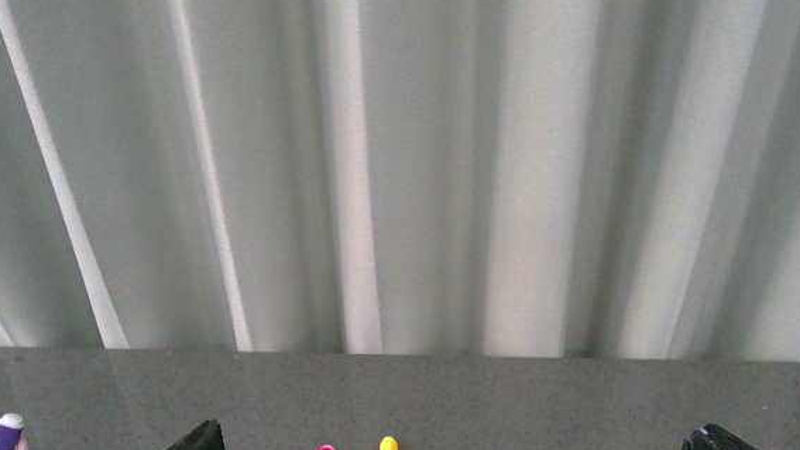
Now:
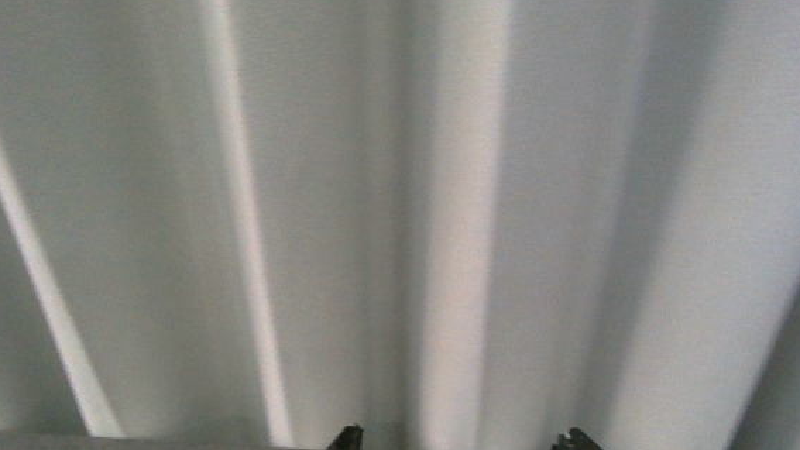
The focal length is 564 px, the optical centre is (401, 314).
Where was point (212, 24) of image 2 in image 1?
[184, 49]
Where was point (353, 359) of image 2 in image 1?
[294, 282]
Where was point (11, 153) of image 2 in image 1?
[57, 133]
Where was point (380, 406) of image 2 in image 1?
[318, 323]
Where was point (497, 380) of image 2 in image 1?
[389, 288]
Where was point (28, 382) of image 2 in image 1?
[60, 310]
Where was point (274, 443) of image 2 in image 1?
[237, 346]
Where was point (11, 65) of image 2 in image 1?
[59, 77]
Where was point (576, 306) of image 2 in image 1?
[445, 237]
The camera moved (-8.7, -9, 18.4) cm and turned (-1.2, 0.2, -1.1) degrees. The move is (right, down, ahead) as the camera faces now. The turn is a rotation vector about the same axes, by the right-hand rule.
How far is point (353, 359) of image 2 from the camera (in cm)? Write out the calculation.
Match in image 1: (294, 282)
Lens distortion: small
With the camera's turn undone = (294, 282) rotated by (1.2, -0.2, 1.1) degrees = (293, 268)
Parallax in y = 268 - 359 = -91 px
Pixels from centre = 268 - 314 = -46 px
Depth = (focal length * move down - pixels from centre * move ahead) / parallax = (564 * (-9) - (-46) * 18.4) / (-91) = (-5076 - (-846.4)) / (-91) = -4229.6 / (-91) = 46.5 cm
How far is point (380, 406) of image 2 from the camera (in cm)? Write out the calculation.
Match in image 1: (318, 323)
Lens distortion: small
With the camera's turn undone = (318, 323) rotated by (1.2, -0.2, 1.1) degrees = (316, 310)
Parallax in y = 310 - 406 = -96 px
Pixels from centre = 310 - 314 = -4 px
Depth = (focal length * move down - pixels from centre * move ahead) / parallax = (564 * (-9) - (-4) * 18.4) / (-96) = (-5076 - (-73.6)) / (-96) = -5002.4 / (-96) = 52.1 cm
